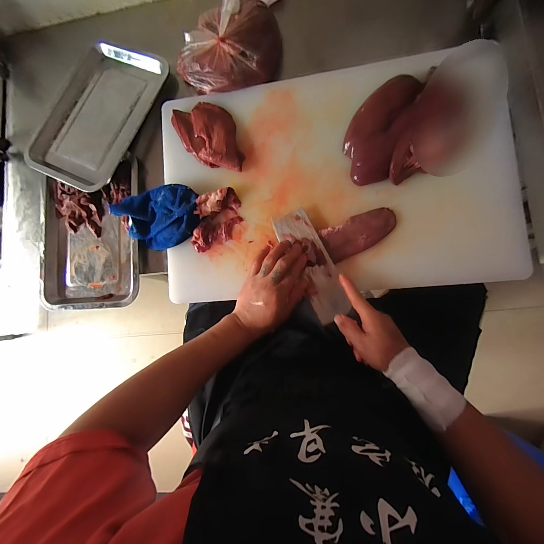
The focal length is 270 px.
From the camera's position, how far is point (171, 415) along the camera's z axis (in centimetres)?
34.6

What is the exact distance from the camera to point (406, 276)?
1.451 ft

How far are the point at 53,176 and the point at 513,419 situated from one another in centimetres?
177.8

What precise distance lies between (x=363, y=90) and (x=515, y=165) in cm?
27.2

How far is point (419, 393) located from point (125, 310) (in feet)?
4.449

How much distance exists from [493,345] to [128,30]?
168.9 cm

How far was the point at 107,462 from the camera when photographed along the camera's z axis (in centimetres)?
25.1

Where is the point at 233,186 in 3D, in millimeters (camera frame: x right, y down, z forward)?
(-71, -157, 490)

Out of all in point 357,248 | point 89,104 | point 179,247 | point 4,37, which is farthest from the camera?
point 4,37

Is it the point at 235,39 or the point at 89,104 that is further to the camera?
the point at 89,104

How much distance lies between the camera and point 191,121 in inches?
19.30

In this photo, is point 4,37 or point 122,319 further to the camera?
point 122,319

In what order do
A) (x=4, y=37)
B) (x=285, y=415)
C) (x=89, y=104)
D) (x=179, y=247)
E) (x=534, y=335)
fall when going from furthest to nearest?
(x=534, y=335), (x=4, y=37), (x=89, y=104), (x=179, y=247), (x=285, y=415)

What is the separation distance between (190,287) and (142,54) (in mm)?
485

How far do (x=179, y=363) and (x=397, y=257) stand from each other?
379mm

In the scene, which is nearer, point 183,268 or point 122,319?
point 183,268

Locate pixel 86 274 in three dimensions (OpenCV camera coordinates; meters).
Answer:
(-0.368, 0.005, 0.527)

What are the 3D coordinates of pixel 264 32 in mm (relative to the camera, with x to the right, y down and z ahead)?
(-14, -437, 485)

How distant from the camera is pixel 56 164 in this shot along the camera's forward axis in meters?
0.542

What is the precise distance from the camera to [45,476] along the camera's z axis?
22.9 centimetres

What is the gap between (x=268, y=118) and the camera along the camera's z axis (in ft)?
1.621

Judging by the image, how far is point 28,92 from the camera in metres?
0.614

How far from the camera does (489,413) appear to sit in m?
1.185
